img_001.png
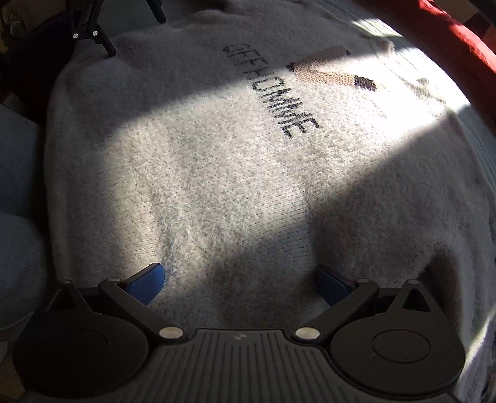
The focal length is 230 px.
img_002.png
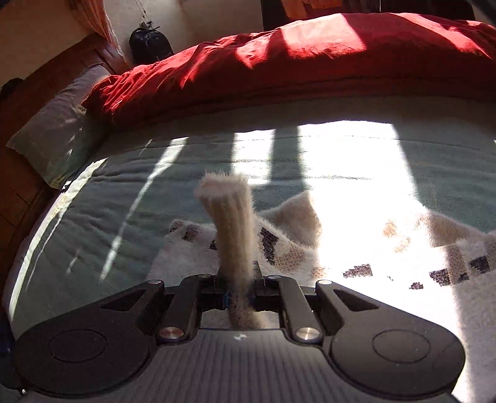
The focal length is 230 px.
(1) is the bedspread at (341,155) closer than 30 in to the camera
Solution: yes
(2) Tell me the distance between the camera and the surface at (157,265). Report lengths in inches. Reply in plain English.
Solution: It's roughly 11.4 in from the lens.
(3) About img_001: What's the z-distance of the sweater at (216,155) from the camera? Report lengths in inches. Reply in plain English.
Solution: Close to 6.7 in.
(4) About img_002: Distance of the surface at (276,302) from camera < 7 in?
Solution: yes
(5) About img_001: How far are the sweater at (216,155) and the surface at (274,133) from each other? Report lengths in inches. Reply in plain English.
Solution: Around 2.0 in, point to point.
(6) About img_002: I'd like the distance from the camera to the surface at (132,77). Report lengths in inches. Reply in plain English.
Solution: Somewhere near 35.0 in.
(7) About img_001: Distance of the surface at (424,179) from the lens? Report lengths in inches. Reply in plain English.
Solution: 6.3 in or so.
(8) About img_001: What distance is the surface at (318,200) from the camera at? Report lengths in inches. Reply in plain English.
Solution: Maybe 6.2 in.
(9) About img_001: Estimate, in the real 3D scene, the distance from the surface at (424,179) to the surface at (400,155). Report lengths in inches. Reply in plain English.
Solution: Close to 1.3 in.
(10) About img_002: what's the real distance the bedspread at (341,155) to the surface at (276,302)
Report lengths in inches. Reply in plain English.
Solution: It's about 12.3 in.
